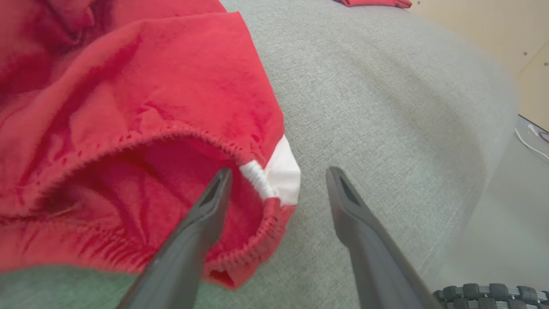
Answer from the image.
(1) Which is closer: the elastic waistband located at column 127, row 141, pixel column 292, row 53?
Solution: The elastic waistband located at column 127, row 141
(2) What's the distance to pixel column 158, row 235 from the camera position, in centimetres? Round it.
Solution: Approx. 10 centimetres
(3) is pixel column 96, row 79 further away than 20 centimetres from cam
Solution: No
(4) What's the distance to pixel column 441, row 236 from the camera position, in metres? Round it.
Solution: Approx. 0.14 metres
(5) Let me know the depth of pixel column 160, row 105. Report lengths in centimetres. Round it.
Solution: Approx. 13 centimetres
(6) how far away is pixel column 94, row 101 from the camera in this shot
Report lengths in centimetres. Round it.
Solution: Approx. 11 centimetres
